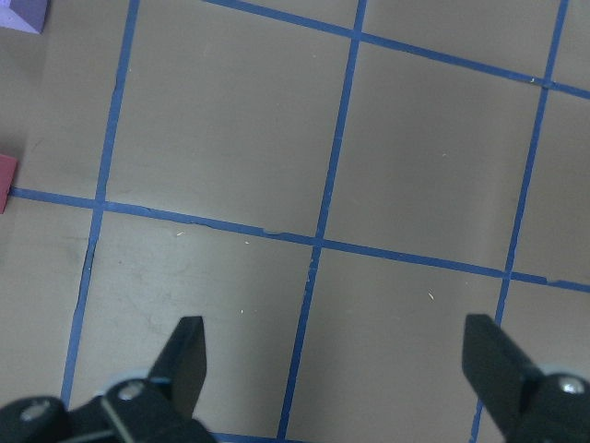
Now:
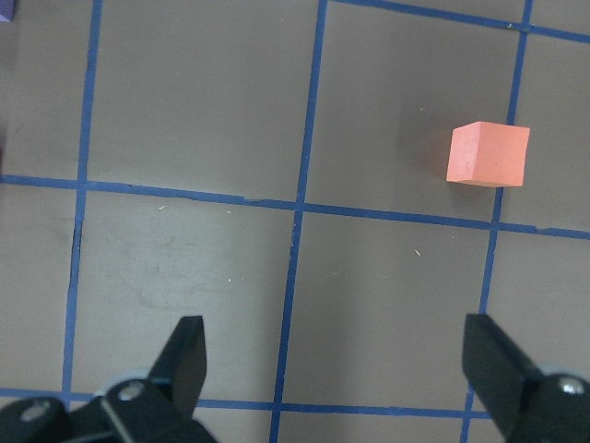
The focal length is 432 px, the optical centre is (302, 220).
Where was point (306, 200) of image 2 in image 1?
[325, 237]
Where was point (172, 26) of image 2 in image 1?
[206, 52]
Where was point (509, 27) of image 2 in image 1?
[531, 81]
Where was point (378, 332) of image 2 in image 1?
[386, 373]
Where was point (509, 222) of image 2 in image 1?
[521, 272]
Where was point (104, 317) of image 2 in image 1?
[109, 342]
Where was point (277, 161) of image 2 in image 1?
[300, 195]
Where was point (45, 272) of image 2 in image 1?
[52, 292]
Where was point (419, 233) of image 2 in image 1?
[434, 276]
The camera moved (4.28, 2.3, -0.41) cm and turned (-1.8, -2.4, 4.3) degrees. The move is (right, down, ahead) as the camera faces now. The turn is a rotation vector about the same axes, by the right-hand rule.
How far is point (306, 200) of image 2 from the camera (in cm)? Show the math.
Same point in image 1: (325, 237)
Lens distortion: small
Without the rotation = (325, 237) rotated by (1.8, 2.4, -4.3) degrees = (344, 221)
Parallax in x = 344 - 306 = 38 px
Pixels from centre = 344 - 302 = 42 px
Depth = (focal length × move right - pixels from centre × move ahead) / parallax = (432 × 4.28 - 42 × (-0.41)) / 38 = (1848.96 - (-17.22)) / 38 = 1866.18 / 38 = 49.1 cm
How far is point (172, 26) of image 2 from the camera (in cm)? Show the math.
Same point in image 1: (206, 52)
Lens distortion: small
Without the rotation = (206, 52) rotated by (1.8, 2.4, -4.3) degrees = (211, 45)
Parallax in x = 211 - 172 = 39 px
Pixels from centre = 211 - 302 = -91 px
Depth = (focal length × move right - pixels from centre × move ahead) / parallax = (432 × 4.28 - (-91) × (-0.41)) / 39 = (1848.96 - 37.31) / 39 = 1811.65 / 39 = 46.5 cm
